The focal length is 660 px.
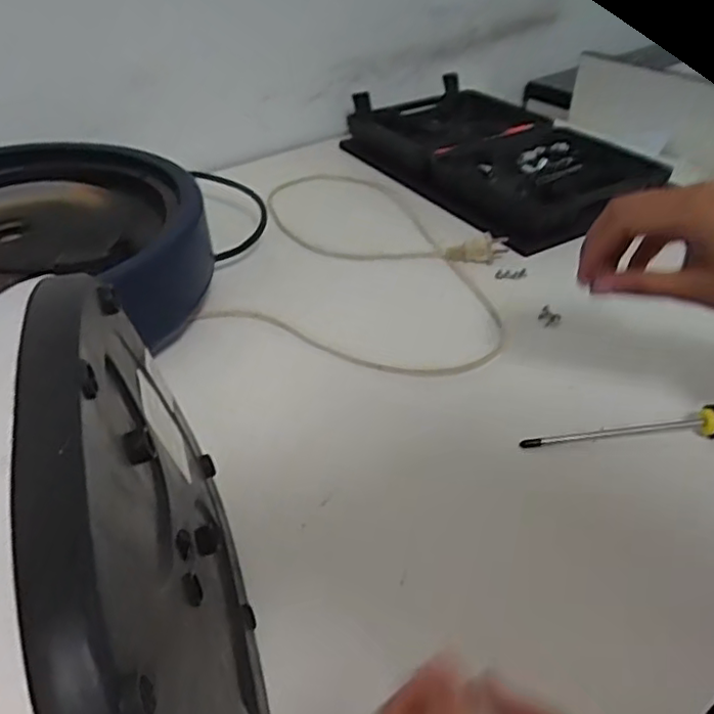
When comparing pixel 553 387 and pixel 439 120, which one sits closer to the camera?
pixel 553 387

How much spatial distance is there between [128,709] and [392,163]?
725mm

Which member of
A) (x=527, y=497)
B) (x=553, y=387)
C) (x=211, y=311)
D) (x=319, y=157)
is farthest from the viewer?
(x=319, y=157)

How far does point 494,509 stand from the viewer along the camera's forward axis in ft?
1.347

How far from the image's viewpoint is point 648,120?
89.0 cm

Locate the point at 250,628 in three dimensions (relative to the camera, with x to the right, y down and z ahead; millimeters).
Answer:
(-52, 131, 321)

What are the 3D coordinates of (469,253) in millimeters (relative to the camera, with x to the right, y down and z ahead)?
(106, -98, 630)

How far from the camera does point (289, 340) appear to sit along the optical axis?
1.747 ft

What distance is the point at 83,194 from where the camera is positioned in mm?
567

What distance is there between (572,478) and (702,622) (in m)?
0.105

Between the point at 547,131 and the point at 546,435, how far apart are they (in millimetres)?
518

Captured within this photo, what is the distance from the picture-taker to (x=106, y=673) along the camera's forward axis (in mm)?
150

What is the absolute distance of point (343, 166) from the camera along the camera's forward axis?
0.816 metres

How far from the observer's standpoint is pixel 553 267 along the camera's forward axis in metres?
0.635

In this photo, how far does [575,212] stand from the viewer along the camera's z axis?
0.657 meters

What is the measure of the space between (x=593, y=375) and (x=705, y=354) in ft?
0.306

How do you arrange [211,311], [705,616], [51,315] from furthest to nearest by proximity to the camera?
1. [211,311]
2. [705,616]
3. [51,315]

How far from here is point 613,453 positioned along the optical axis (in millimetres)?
438

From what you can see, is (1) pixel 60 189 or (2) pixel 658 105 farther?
(2) pixel 658 105

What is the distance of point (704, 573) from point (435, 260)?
347 mm

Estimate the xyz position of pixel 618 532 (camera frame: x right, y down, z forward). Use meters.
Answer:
(0.157, 0.105, 0.399)

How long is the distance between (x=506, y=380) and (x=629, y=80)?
0.581 metres

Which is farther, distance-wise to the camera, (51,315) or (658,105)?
(658,105)
